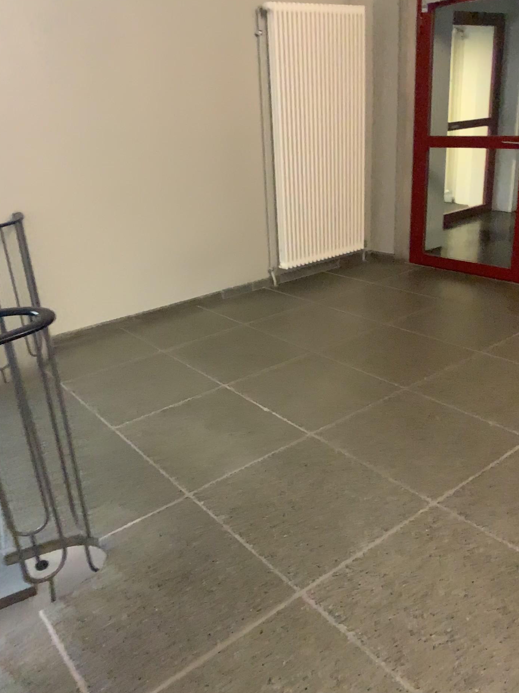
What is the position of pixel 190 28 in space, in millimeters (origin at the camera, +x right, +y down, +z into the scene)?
(-483, -2218, 4098)

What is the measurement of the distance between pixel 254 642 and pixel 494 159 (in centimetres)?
425

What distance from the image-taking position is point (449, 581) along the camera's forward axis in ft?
6.21

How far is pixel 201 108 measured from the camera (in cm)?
433

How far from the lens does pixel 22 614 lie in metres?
1.92

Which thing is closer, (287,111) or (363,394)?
(363,394)

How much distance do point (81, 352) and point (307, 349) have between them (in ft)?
4.93

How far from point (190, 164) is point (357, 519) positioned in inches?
122

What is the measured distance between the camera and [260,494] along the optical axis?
2.39 m

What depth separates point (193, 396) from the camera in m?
3.22

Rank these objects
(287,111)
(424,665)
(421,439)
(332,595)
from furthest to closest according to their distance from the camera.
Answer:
(287,111) > (421,439) > (332,595) > (424,665)

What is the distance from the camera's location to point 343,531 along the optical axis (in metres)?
2.15

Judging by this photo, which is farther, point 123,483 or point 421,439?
point 421,439

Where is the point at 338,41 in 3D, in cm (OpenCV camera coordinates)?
(63, -244, 471)

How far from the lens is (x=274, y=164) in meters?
4.78

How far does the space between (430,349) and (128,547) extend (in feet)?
7.28

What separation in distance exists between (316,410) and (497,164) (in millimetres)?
2937

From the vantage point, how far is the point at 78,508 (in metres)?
2.28

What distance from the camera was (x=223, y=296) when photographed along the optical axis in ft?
15.9

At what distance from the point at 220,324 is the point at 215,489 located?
198 centimetres

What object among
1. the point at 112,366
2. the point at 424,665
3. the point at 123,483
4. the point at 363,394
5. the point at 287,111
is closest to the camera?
the point at 424,665

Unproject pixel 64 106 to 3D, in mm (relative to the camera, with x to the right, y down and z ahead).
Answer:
(-1235, -1520, 3726)

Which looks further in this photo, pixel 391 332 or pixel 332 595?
pixel 391 332
